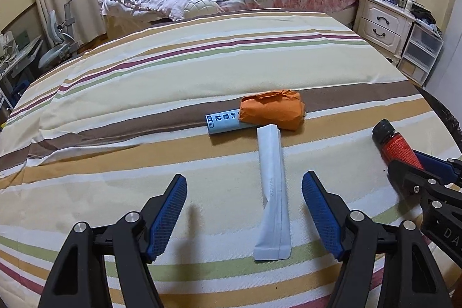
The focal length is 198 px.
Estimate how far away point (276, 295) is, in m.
0.085
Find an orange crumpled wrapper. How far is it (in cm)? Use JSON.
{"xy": [271, 109], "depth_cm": 15.5}
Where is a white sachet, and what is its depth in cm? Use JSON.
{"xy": [271, 194], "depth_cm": 11.8}
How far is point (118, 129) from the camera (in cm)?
16.7
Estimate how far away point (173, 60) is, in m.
0.240
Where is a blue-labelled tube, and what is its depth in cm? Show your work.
Position in the image: (221, 122)
Edges: (229, 110), (233, 130)
Apparent size = sqrt((233 - 229)**2 + (130 - 110)**2) = 20 px
Actual size ~ 1.7 cm
Distance = focal length * actual size / apparent size = 198 * 1.7 / 20 = 16.8 cm
